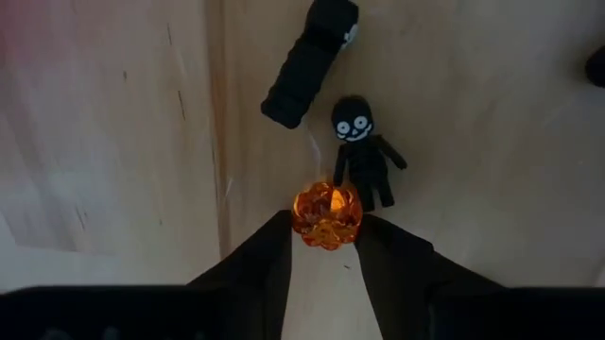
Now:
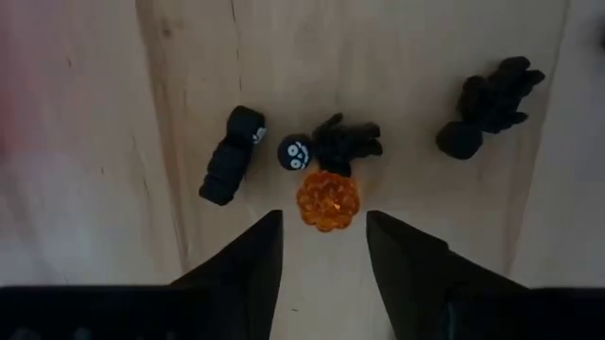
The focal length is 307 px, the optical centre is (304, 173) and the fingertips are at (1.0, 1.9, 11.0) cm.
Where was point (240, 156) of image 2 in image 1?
[322, 61]
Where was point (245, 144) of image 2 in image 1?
[331, 46]
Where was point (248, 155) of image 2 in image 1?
[329, 62]
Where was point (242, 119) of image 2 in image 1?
[330, 9]
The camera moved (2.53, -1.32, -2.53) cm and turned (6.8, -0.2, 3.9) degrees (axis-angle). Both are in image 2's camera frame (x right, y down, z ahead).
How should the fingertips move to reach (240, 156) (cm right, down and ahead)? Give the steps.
Match in image 1: (322, 61)
Lens distortion: small
Corrected for the turn = (322, 61) rotated by (-6.8, 0.2, -3.9) degrees = (316, 100)
Disparity in x = 316 - 240 = 76 px
Pixels from centre = 316 - 304 = 12 px
Depth = (focal length · move right - pixels from centre · move ahead) / disparity = (307 · 2.53 - 12 · (-2.53)) / 76 = (776.71 - (-30.36)) / 76 = 807.07 / 76 = 10.6 cm
Right of the camera = (x - centre x) · depth / focal length = (240 - 304) · 10.6 / 307 = -2.2 cm
Down from the camera = (y - centre y) · depth / focal length = (156 - 173) · 10.6 / 307 = -0.6 cm
From the fingertips = (right, down, depth) - fingertips = (-2.2, -0.6, 10.6) - (1.0, 1.9, 11.0) = (-3.2, -2.5, -0.4) cm
Between the fingers? no
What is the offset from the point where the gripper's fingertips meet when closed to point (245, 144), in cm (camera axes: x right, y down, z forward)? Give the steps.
Match in image 1: (331, 46)
Lens distortion: small
Corrected for the turn = (331, 46) rotated by (-6.8, 0.2, -3.9) degrees = (324, 85)
Disparity in x = 324 - 245 = 79 px
Pixels from centre = 324 - 304 = 20 px
Depth = (focal length · move right - pixels from centre · move ahead) / disparity = (307 · 2.53 - 20 · (-2.53)) / 79 = (776.71 - (-50.6)) / 79 = 827.31 / 79 = 10.5 cm
Right of the camera = (x - centre x) · depth / focal length = (245 - 304) · 10.5 / 307 = -2.0 cm
Down from the camera = (y - centre y) · depth / focal length = (144 - 173) · 10.5 / 307 = -1.0 cm
From the fingertips = (right, down, depth) - fingertips = (-2.0, -1.0, 10.5) - (1.0, 1.9, 11.0) = (-3.0, -2.9, -0.5) cm
Between the fingers? no
